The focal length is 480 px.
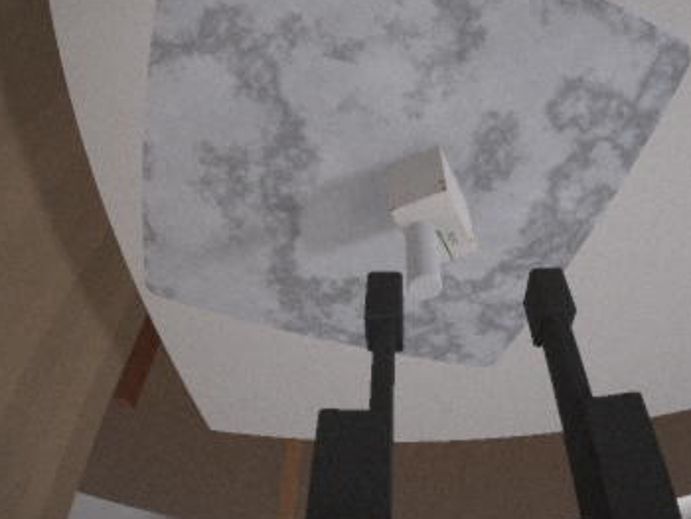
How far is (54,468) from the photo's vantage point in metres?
0.586

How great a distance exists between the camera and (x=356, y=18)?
295mm

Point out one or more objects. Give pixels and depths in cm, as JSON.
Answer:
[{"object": "cylinder", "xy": [423, 261], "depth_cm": 29.7}, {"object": "box", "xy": [431, 202], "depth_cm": 31.7}]

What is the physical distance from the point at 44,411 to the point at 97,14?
1.797 ft

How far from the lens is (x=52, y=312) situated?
0.615m

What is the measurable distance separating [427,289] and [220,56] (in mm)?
219

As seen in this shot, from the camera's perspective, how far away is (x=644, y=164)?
35.0 centimetres

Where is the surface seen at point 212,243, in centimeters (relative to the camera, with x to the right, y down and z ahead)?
(-12.6, -1.2, 44.4)

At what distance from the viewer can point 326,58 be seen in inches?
12.44

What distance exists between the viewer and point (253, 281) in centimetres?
47.3

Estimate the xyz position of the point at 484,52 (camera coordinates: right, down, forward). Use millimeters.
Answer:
(96, -143, 302)

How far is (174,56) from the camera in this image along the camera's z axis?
1.056 feet

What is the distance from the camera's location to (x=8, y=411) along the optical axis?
1.660 feet
